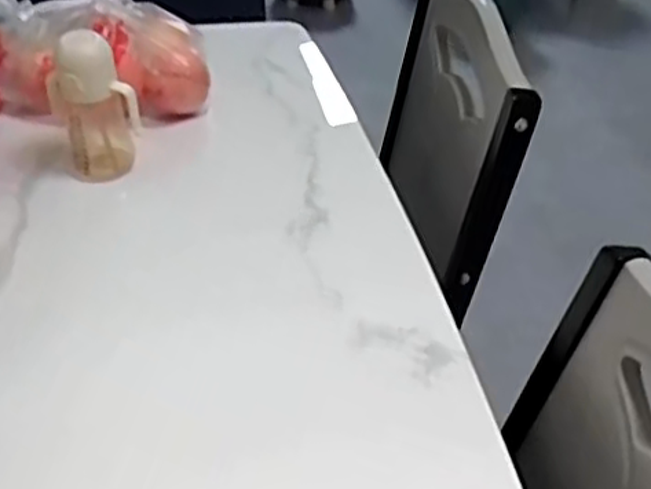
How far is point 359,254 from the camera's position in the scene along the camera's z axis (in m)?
0.913

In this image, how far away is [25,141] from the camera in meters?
1.062

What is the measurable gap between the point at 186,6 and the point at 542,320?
157.0cm

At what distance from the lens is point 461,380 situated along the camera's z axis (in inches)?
31.16

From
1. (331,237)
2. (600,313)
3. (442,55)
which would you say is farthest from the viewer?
(442,55)

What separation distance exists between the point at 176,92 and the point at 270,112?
137mm

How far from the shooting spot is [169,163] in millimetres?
1093

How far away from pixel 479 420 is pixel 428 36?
2.114 ft

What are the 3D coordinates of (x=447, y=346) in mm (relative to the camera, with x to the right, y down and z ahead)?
(120, 100, 813)

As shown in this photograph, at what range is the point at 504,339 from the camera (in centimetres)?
193.8

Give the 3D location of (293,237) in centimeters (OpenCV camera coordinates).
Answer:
(-3.6, -0.8, 95.6)

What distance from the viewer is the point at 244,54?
126.9 cm

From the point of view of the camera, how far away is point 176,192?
106.2cm

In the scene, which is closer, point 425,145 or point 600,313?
point 600,313

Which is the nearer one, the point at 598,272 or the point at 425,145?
the point at 598,272

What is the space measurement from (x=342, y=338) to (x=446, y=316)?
4.32 inches

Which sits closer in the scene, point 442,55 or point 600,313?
point 600,313

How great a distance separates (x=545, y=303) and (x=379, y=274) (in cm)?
115.9

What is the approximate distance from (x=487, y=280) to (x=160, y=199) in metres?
1.079

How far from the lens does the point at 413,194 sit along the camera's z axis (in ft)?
3.742

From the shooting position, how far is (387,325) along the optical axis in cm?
84.8

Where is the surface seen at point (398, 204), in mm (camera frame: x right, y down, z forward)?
(84, -46, 964)

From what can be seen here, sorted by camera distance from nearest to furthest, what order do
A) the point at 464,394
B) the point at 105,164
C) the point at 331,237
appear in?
the point at 464,394
the point at 331,237
the point at 105,164
